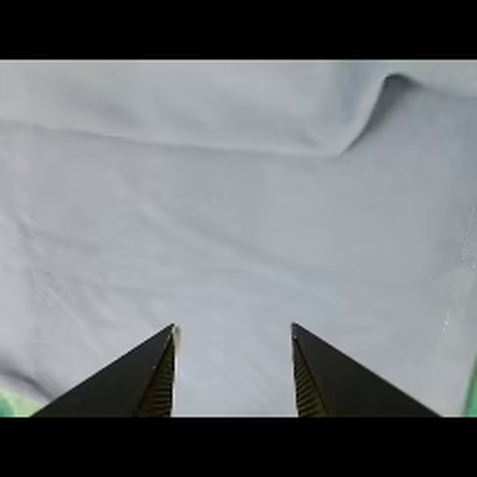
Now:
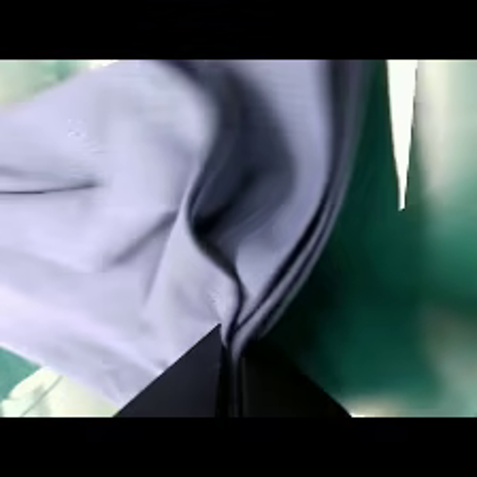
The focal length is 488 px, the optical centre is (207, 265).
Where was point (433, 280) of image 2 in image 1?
out of view
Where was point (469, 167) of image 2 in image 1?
out of view
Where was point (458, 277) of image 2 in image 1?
out of view
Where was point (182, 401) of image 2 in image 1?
on the gripper
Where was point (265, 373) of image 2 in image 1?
on the gripper
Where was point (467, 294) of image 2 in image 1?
out of view
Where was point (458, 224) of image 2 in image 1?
out of view
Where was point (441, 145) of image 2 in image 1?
out of view
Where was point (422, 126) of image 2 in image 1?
out of view
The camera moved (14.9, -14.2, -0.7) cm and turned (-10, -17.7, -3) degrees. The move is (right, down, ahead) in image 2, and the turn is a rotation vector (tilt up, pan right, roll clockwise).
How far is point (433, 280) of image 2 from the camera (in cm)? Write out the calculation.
Same point in image 1: out of view, so can't triangulate
Depth ≈ 17.6 cm
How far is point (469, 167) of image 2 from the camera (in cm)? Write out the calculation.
Same point in image 1: out of view, so can't triangulate
Depth ≈ 15.6 cm
